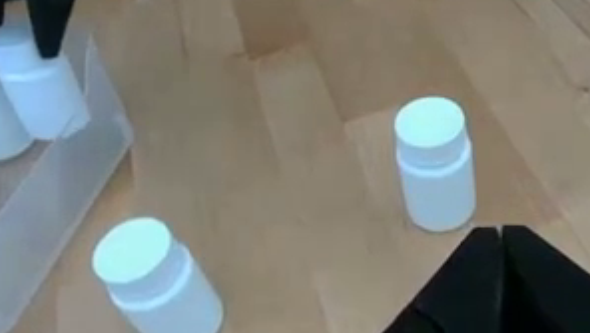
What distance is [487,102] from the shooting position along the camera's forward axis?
41.4cm

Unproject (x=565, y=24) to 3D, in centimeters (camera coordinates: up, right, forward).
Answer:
(10.5, 19.9, 44.8)

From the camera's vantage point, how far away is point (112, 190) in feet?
1.465

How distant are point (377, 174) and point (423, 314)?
1.077ft

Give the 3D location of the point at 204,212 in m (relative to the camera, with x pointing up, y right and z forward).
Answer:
(-0.028, -0.053, 0.414)

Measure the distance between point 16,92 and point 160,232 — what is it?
15.8 centimetres

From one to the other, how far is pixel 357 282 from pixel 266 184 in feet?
0.320

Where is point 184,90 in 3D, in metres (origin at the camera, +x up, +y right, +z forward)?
(0.057, -0.079, 0.502)

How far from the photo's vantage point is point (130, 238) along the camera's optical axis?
1.049ft

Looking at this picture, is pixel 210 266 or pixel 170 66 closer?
pixel 210 266

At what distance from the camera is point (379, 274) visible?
34.9 cm

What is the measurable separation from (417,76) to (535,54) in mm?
86

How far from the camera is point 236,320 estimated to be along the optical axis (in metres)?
0.355

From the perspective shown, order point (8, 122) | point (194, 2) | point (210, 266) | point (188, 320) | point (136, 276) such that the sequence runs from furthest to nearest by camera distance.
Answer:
point (194, 2)
point (8, 122)
point (210, 266)
point (188, 320)
point (136, 276)

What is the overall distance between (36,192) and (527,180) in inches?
10.92

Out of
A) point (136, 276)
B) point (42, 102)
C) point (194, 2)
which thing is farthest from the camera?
point (194, 2)

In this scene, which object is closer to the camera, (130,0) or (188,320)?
(188,320)

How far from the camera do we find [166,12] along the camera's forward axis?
22.85 inches

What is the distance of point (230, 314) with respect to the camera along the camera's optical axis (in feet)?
1.179

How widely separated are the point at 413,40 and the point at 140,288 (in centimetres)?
27.4

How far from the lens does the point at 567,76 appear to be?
413mm

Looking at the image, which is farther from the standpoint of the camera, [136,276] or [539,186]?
[539,186]

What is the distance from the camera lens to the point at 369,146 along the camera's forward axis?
0.415 m
